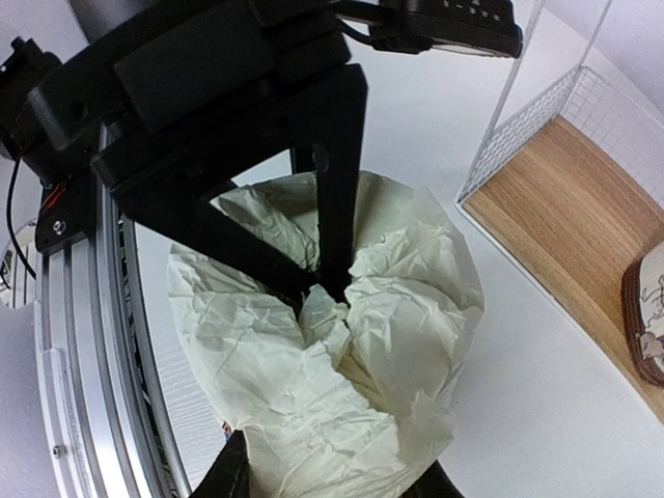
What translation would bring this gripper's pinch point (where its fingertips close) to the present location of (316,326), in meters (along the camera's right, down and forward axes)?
(-0.001, -0.031, 0.002)

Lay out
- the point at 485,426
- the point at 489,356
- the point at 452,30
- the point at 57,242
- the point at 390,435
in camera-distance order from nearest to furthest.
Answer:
the point at 390,435, the point at 452,30, the point at 485,426, the point at 489,356, the point at 57,242

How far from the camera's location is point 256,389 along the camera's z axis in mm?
83

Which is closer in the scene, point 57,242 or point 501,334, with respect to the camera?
point 501,334

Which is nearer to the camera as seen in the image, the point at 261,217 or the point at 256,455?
the point at 256,455

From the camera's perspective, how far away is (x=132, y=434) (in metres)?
0.206

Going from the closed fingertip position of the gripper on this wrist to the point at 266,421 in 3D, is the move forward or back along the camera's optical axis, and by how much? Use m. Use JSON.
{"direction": "back", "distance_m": 0.017}

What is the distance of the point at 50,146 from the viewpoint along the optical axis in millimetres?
257

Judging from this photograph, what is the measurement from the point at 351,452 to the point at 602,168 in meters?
0.371

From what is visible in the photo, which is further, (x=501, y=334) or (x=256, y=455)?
(x=501, y=334)

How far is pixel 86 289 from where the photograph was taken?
25.5cm

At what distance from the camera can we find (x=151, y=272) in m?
0.269

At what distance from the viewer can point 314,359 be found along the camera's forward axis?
3.16 inches

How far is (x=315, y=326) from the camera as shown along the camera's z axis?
9.5 cm

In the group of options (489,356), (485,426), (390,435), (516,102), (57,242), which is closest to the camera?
(390,435)

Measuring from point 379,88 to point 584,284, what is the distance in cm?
27.5

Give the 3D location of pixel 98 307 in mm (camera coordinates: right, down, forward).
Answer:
(-185, 47, 249)

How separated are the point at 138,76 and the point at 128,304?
0.251m

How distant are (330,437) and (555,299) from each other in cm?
24.6

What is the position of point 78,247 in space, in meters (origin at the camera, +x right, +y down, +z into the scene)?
(-0.226, -0.002, 0.274)

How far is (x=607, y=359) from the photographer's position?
8.33 inches

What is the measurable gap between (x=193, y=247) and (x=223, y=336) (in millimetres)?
25

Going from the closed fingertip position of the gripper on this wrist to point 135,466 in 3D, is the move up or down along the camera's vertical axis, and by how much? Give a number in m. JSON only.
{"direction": "down", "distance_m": 0.101}

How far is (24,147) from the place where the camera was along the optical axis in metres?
0.232

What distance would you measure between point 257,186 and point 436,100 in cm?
29.0

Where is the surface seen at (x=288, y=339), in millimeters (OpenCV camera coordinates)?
(-9, 23, 88)

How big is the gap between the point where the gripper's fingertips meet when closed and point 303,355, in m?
0.029
